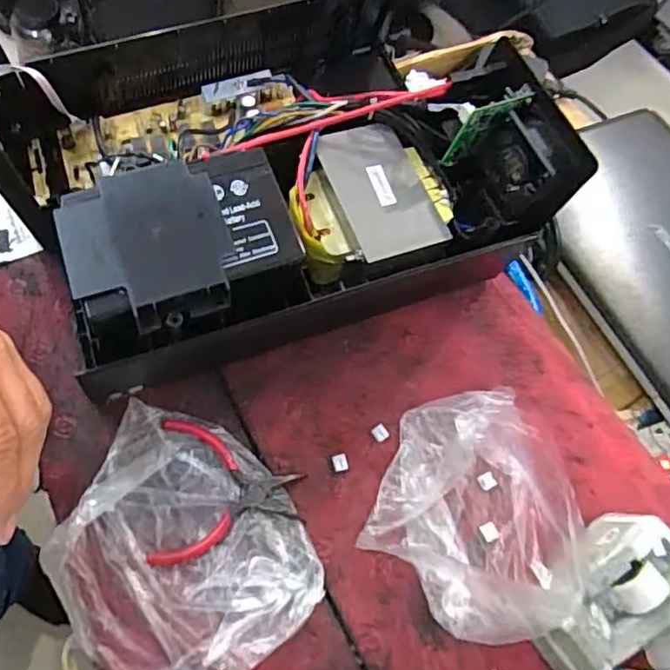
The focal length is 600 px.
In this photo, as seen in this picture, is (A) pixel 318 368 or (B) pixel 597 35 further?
(B) pixel 597 35

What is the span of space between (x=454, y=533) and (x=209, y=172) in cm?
32.1

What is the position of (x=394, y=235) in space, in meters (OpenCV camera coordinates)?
(0.042, -0.076, 0.442)

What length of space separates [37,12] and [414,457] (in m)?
1.719

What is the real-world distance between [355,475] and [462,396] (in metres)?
0.109

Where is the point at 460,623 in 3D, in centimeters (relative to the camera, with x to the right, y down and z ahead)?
(7.8, 18.6, 46.8)

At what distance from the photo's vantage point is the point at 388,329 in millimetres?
545

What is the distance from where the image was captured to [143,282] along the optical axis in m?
0.364

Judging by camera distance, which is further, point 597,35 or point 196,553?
point 597,35

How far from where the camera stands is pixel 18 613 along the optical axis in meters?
1.157

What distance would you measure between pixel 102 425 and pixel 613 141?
62.8cm

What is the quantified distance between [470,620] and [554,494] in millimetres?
101

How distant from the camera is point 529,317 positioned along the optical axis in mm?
572

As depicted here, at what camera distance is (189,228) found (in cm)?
38.7

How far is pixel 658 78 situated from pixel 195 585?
6.041 ft

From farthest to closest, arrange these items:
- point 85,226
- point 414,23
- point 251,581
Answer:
point 414,23 → point 251,581 → point 85,226

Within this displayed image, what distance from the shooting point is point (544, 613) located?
443 millimetres

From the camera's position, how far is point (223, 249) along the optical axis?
0.386 metres

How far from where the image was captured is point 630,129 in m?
0.723

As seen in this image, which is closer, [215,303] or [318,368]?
[215,303]

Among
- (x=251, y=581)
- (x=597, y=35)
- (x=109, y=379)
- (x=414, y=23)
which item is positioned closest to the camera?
(x=109, y=379)

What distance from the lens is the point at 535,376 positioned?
55.4 cm

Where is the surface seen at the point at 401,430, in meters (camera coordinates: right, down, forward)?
(0.048, 0.070, 0.513)
